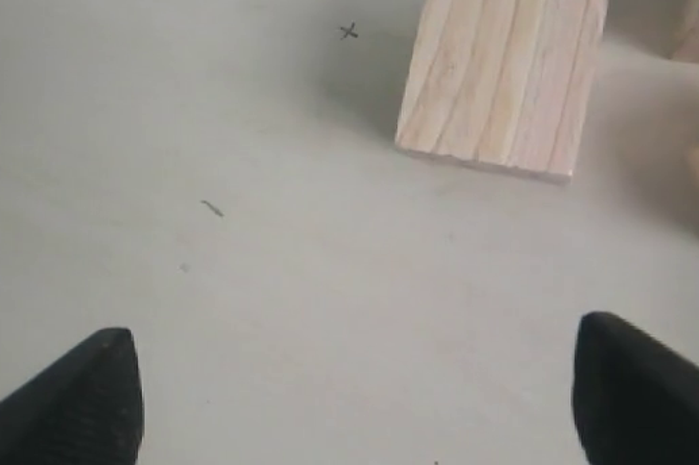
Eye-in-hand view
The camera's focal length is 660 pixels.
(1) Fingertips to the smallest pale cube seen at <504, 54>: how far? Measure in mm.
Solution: 140
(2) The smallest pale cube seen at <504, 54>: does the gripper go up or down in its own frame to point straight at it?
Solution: up
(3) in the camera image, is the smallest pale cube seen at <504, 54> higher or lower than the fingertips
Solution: higher
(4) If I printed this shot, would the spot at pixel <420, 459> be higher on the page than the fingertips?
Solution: no
